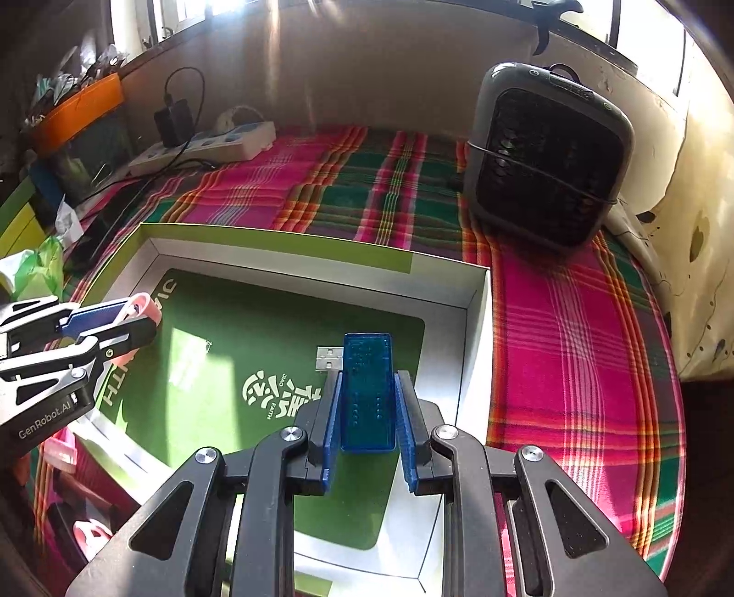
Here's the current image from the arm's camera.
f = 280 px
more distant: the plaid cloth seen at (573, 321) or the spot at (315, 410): plaid cloth seen at (573, 321)
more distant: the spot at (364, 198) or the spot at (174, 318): spot at (364, 198)
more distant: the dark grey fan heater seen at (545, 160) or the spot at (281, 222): spot at (281, 222)
